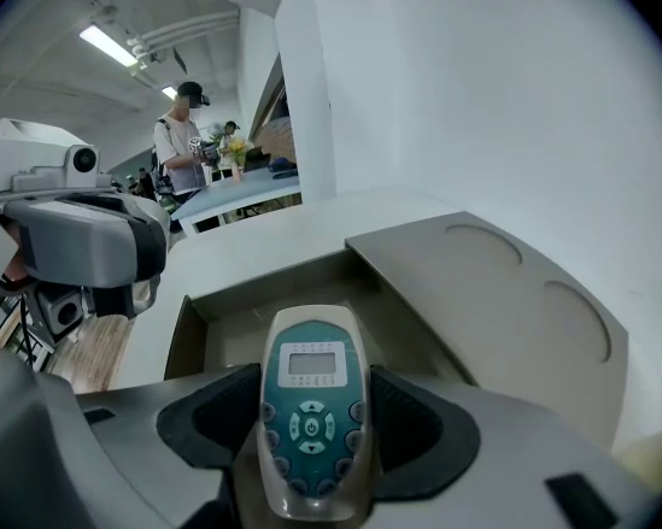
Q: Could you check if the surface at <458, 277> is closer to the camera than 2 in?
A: No
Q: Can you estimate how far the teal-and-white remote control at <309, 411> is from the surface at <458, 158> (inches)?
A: 18.3
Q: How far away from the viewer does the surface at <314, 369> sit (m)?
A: 0.082
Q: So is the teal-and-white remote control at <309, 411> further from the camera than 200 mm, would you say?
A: No
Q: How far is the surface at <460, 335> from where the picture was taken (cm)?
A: 8.7
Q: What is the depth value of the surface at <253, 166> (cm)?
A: 217.2
